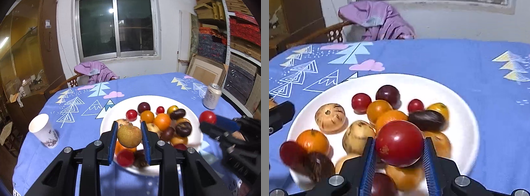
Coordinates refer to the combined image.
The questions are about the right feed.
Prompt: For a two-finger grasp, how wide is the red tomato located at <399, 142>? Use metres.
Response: 0.028 m

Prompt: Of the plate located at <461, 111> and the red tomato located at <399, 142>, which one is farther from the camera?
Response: the plate

